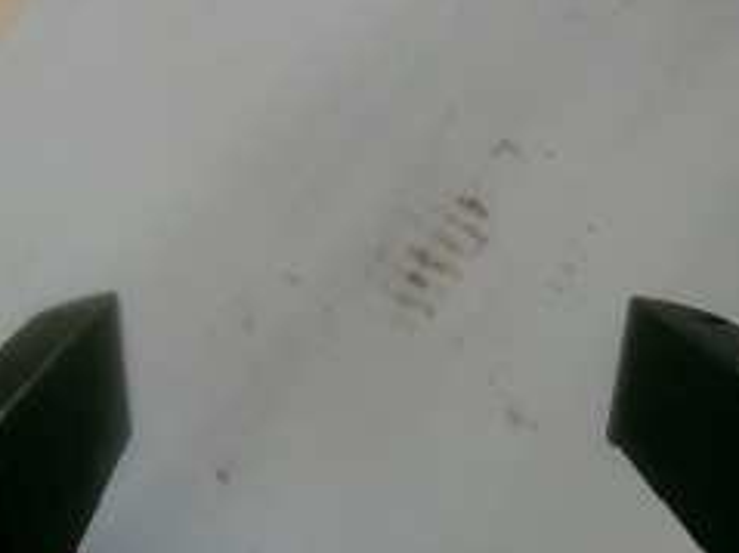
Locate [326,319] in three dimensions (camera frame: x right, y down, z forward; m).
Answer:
(-0.022, 0.022, 0.330)

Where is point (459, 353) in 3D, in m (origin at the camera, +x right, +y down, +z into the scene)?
(0.042, 0.037, 0.326)

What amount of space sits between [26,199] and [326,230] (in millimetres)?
162

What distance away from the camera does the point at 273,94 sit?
34.6 cm

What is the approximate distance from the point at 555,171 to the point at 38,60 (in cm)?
27.6

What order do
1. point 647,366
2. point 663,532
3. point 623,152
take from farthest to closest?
point 623,152
point 663,532
point 647,366

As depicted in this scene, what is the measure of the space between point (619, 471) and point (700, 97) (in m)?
0.18

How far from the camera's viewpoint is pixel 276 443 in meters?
0.32

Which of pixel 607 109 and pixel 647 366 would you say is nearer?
pixel 647 366

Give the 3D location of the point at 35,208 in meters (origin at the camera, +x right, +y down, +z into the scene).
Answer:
(-0.177, -0.036, 0.342)

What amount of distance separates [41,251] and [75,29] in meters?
0.12

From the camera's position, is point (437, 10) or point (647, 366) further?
point (437, 10)

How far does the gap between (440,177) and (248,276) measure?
0.349 ft

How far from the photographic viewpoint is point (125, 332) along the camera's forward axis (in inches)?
13.08

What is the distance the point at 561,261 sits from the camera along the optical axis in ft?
1.08

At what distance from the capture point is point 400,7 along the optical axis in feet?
1.15

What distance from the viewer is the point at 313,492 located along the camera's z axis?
1.048ft

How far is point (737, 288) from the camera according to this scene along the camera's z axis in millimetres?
327

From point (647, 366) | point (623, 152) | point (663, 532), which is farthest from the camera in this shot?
point (623, 152)

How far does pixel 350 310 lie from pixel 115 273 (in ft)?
0.40

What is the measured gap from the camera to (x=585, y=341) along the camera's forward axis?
1.068 feet

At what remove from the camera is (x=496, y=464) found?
0.32m
